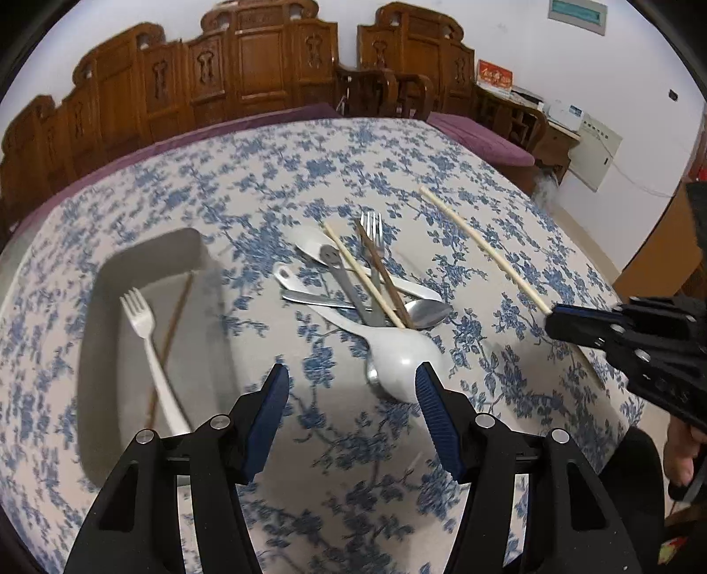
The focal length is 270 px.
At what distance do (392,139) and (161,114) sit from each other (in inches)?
42.03

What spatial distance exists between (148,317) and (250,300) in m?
0.104

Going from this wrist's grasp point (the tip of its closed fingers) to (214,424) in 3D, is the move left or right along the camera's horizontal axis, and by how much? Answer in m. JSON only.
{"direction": "left", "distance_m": 0.043}

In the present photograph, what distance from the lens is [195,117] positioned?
832 millimetres

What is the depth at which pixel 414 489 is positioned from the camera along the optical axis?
14.8 centimetres

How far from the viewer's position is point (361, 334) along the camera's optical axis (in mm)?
205

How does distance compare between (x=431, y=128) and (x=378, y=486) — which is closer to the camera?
(x=378, y=486)

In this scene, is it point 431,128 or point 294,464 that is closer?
point 294,464

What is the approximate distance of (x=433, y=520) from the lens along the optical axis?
13.3 cm

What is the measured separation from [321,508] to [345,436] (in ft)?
0.181

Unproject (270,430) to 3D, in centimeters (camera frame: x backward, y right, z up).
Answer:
(-8.3, -2.9, -4.5)

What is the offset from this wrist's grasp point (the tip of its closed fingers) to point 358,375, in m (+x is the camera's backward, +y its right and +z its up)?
(-0.067, 0.004, -0.022)

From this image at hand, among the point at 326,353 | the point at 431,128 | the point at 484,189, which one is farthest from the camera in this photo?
the point at 431,128

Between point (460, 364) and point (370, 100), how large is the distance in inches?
33.93

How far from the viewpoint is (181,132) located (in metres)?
0.844

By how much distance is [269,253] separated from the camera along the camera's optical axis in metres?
0.267

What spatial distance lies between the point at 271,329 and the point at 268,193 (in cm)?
21.2

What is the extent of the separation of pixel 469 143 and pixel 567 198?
1.057 metres

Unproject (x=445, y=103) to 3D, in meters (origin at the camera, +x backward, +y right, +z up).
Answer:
(-1.135, 0.502, 1.072)

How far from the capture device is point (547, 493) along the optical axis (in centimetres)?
4.1

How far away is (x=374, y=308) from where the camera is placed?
0.764 feet

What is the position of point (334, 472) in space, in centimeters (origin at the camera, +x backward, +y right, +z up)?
(-15.4, -1.2, -11.4)

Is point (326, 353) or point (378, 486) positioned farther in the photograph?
point (326, 353)

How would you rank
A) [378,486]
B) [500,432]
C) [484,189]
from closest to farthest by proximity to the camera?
[500,432]
[378,486]
[484,189]

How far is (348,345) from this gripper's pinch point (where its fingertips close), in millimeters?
82

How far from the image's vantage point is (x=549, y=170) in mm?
1208

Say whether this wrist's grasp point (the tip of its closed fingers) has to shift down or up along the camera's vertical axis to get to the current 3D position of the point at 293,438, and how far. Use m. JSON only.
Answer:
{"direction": "down", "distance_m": 0.059}
